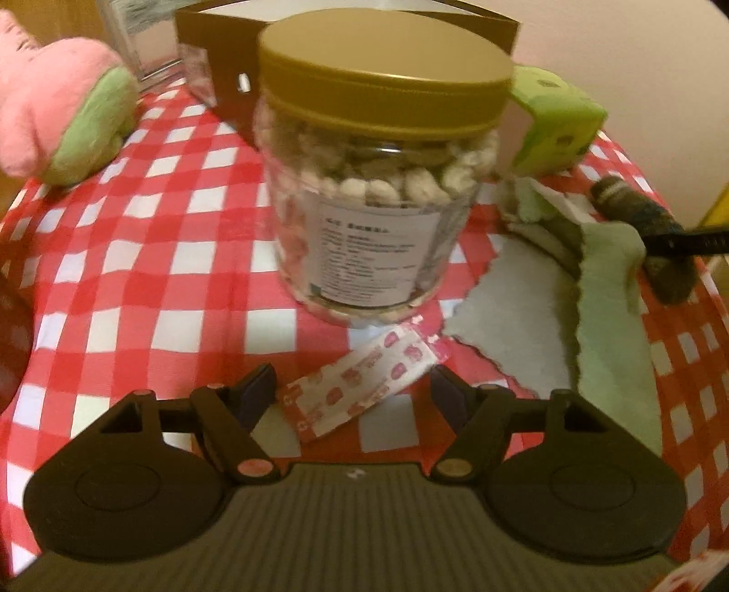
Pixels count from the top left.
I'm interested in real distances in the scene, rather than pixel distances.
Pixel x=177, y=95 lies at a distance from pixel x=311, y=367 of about 39 cm.
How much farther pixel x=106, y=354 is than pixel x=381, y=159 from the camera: 6 cm.
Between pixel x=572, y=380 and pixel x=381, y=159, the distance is 17 cm.
